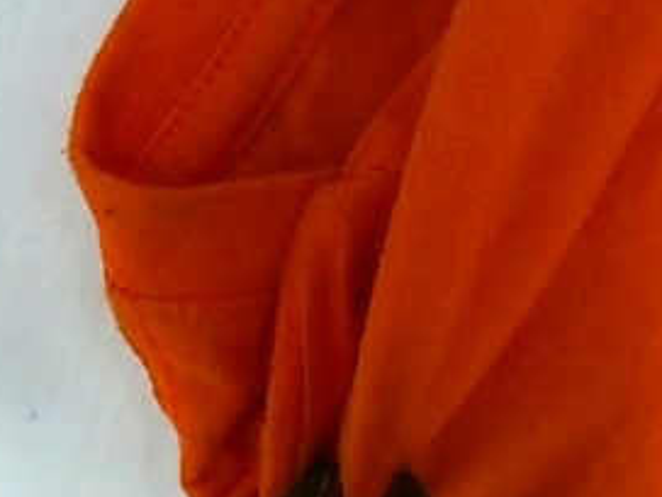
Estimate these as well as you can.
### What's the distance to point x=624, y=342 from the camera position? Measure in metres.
Roughly 0.130 metres from the viewpoint.

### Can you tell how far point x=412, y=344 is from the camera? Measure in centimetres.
12.1 centimetres or so.

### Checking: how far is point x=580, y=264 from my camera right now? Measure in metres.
Roughly 0.126 metres from the viewpoint.

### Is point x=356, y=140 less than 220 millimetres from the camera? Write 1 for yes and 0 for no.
1

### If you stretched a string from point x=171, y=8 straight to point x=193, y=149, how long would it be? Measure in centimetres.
Somewhere around 1.9 centimetres.

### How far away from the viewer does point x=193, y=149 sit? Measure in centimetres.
Close to 13.7 centimetres.

